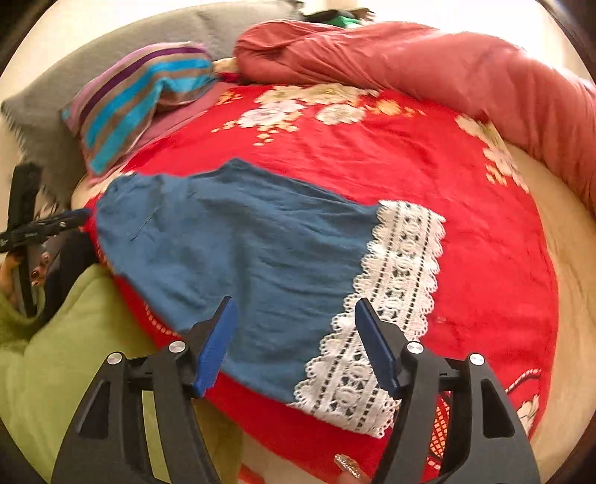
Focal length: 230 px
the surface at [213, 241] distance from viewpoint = 23.4 cm
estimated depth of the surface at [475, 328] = 13.4 cm
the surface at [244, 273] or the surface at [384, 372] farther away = the surface at [244, 273]
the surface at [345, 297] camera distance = 17.4 cm
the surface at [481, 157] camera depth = 27.5 cm
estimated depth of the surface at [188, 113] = 63.6 cm
